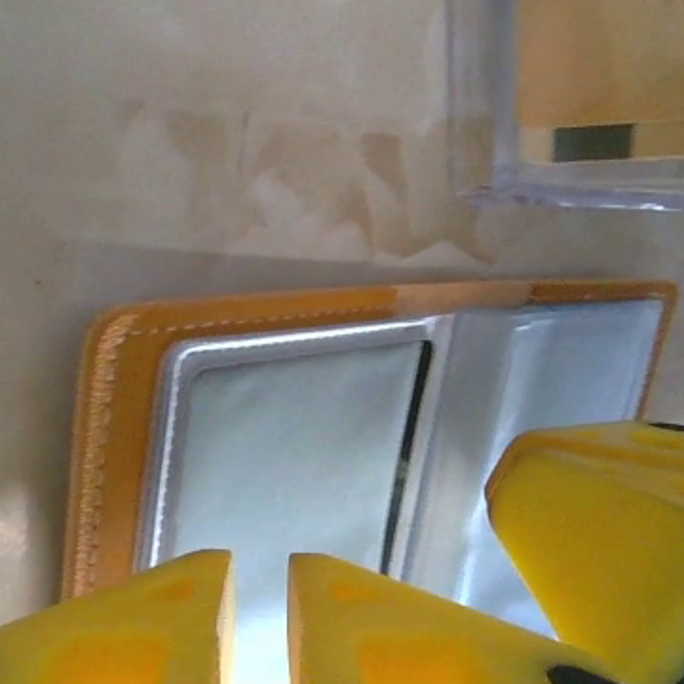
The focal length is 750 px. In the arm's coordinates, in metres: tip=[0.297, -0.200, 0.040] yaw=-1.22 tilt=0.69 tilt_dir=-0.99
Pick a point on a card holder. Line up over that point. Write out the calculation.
Card holder: at (101, 462)
Going straight down, the gripper lands at: (166, 511)
Error right in the picture ≈ -0.010 m
Error up in the picture ≈ 0.011 m
Picture right, in the arm's axes = (cos(yaw), sin(yaw)) = (cos(-1.22), sin(-1.22)) = (0.344, -0.939)
Picture up, in the arm's axes = (-sin(yaw), cos(yaw)) = (0.939, 0.344)
Move = error right × picture right + error up × picture up = -0.010 × (0.344, -0.939) + 0.011 × (0.939, 0.344) = (0.007, 0.013) m
New position = tip + move = (0.297, -0.200) + (0.007, 0.013) = (0.304, -0.187) m
Distance to move = √(0.007² + 0.013²) = 0.015 m
Already lined up (within 0.02 m)? 0.015 < 0.02, so yes
